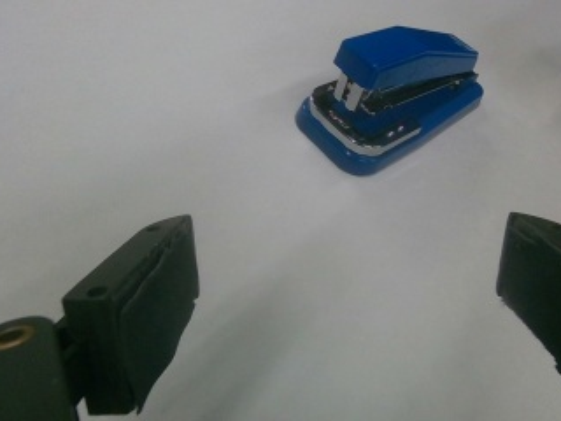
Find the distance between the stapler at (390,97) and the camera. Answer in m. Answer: 0.199
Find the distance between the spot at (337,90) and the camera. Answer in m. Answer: 0.187
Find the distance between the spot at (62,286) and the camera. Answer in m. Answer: 0.143
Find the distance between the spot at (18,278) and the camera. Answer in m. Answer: 0.143
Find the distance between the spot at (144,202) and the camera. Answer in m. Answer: 0.169
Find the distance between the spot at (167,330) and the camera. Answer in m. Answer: 0.082
